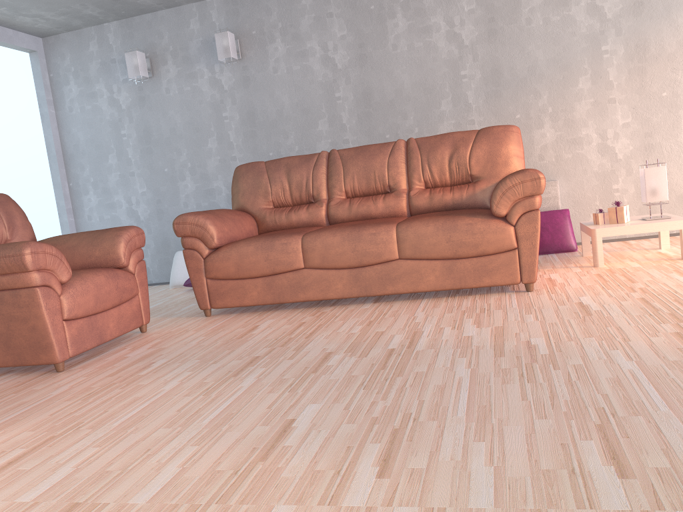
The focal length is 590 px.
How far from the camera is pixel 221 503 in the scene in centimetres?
134

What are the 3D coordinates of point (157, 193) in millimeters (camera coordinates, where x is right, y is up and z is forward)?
(-1734, 593, 5561)

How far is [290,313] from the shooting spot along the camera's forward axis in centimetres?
344

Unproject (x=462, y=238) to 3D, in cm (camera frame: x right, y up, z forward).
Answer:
(65, 9, 318)

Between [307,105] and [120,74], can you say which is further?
[120,74]

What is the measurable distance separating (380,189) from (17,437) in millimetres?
2649

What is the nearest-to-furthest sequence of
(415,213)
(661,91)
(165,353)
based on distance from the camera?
(165,353)
(415,213)
(661,91)

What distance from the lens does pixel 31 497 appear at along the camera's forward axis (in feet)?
4.92

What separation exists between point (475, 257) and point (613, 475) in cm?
202

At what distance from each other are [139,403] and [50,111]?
14.7ft

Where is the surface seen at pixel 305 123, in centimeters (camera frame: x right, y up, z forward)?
(-31, 115, 512)

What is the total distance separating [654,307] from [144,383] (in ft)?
7.10

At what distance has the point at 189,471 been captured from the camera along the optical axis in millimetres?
1528

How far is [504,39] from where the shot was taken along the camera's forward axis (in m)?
4.63

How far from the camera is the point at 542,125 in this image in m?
4.65

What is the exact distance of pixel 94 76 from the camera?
18.2ft

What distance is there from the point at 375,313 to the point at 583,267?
1.46 meters

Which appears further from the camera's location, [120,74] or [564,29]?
[120,74]

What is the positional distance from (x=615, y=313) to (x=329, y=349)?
48.6 inches

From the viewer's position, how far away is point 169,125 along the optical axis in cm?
543

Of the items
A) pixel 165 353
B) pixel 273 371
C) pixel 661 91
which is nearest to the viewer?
pixel 273 371

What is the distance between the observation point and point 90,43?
18.1 ft

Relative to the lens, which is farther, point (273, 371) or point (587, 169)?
point (587, 169)
